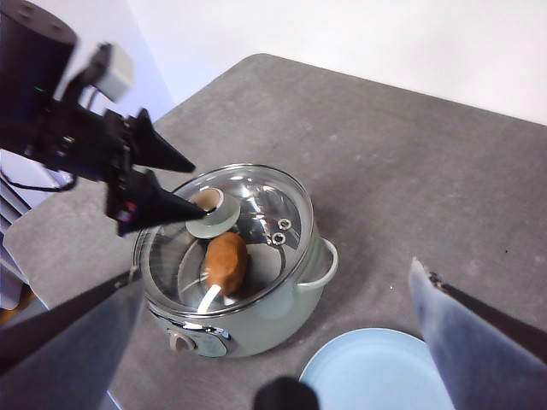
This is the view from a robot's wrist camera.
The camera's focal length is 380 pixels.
- camera range to the lid seen at [264, 200]: 57 cm
- direct distance the orange-brown potato seen at [226, 261]–the surface at [406, 323]: 25 cm
- camera depth of the steamer seen at [273, 320]: 46 cm
- range to the surface at [106, 313]: 10 cm
- the surface at [356, 106] z distance from camera: 83 cm
- camera depth of the orange-brown potato seen at [226, 261]: 50 cm
- distance the lid seen at [264, 200] to the steamer seen at [273, 320]: 18 cm
- the grey table seen at [410, 171] camera depth: 68 cm
